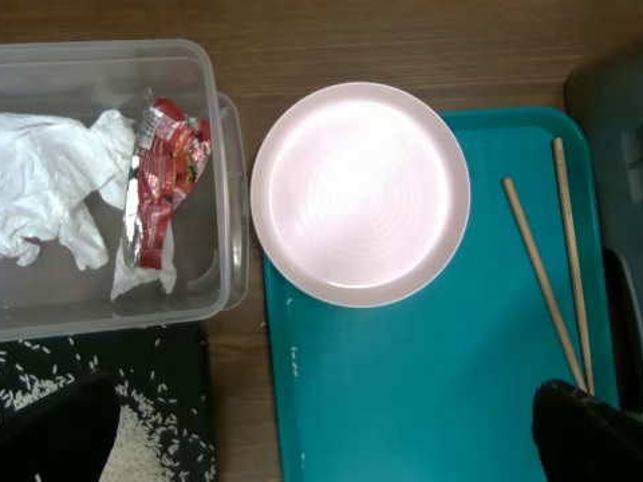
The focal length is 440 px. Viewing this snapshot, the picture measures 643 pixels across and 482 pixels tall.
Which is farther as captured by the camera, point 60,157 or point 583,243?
point 583,243

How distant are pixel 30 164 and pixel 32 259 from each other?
0.08m

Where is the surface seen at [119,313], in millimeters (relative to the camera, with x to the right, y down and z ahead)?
(-167, 61, 362)

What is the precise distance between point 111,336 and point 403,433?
0.27 m

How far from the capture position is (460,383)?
39.2cm

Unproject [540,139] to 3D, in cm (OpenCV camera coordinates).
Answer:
(20.7, -9.6, 40.7)

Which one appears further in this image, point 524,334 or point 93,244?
point 524,334

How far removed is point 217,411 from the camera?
382 mm

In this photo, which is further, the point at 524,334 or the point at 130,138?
the point at 524,334

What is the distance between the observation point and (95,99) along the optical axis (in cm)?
36.5

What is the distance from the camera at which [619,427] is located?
0.07 metres

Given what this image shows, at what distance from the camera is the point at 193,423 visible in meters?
0.37

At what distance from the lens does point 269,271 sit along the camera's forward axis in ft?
1.26

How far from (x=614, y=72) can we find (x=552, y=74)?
66 mm

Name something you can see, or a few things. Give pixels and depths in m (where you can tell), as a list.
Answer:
- clear tub (223, 188)
- teal tray (436, 388): 0.391 m

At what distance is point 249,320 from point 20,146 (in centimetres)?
22.9

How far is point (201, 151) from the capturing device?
371 mm

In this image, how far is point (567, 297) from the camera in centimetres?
40.1
